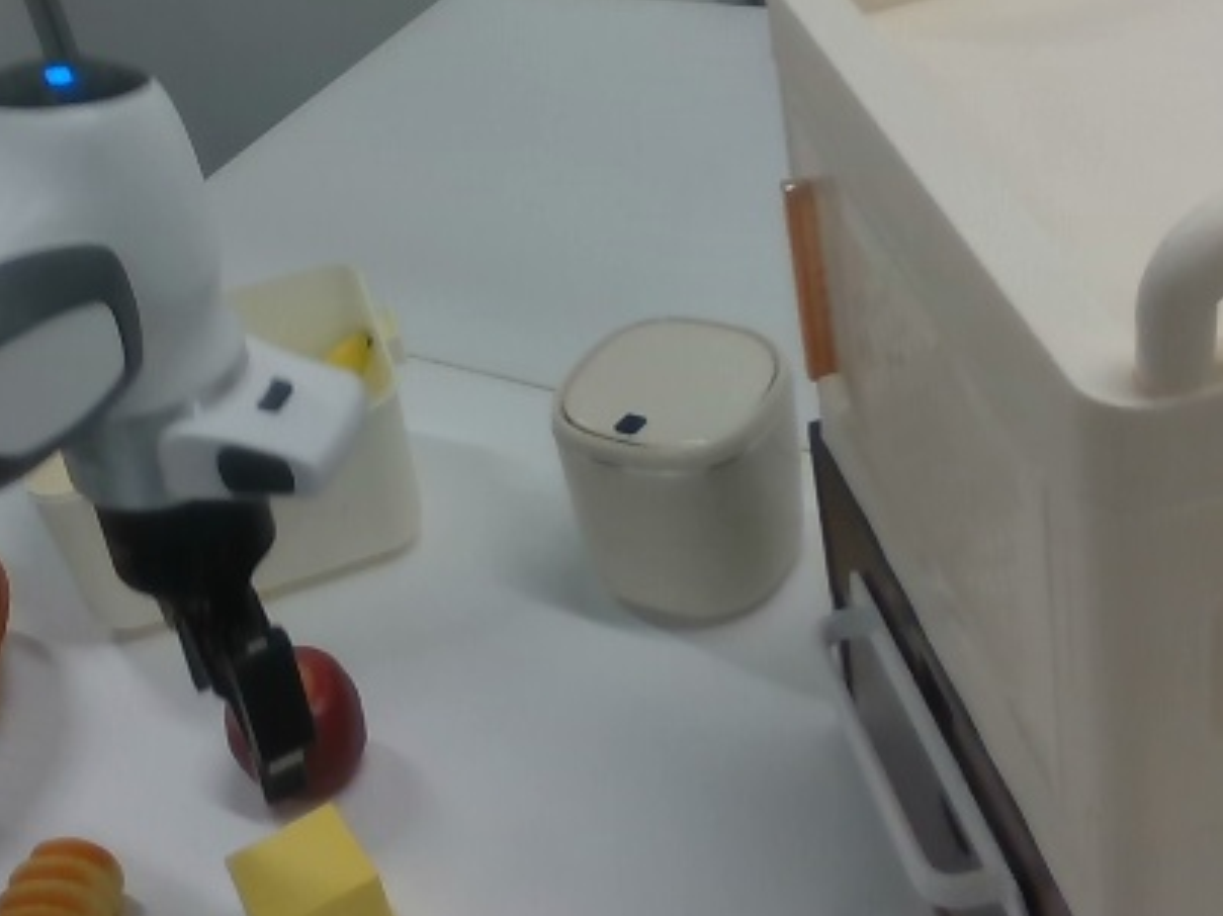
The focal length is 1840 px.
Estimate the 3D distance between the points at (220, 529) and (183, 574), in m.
0.026
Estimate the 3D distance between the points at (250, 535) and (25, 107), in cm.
21.9
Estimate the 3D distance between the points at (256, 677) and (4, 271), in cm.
22.3
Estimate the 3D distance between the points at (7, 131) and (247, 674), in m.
0.254
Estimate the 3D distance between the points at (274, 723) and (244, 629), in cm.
4.9
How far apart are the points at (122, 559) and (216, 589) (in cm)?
4.3
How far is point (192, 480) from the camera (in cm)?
74.9
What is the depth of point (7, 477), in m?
0.677
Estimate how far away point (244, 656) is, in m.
0.778
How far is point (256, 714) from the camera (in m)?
0.786
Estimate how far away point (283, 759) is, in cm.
82.7
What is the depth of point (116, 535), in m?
0.785
